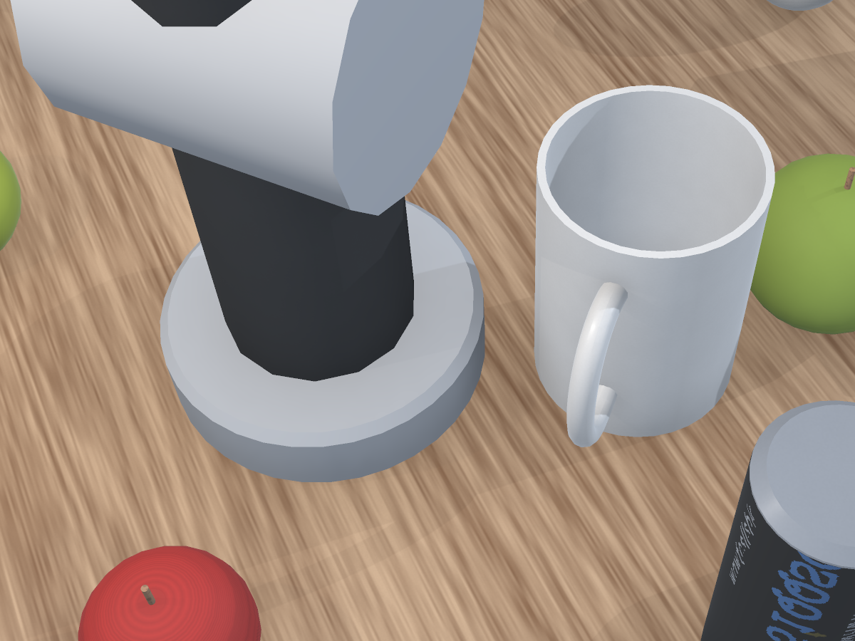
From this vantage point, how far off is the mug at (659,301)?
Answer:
Approximately 45.2 cm.
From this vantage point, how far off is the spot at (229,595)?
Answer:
Approximately 44.1 cm.
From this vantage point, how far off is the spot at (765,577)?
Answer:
Approximately 37.4 cm.
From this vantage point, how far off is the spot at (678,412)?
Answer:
Approximately 51.4 cm.
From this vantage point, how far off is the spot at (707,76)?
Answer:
Approximately 64.4 cm.
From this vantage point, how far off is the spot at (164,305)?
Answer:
Approximately 53.7 cm.
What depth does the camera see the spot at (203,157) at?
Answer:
Approximately 40.1 cm.
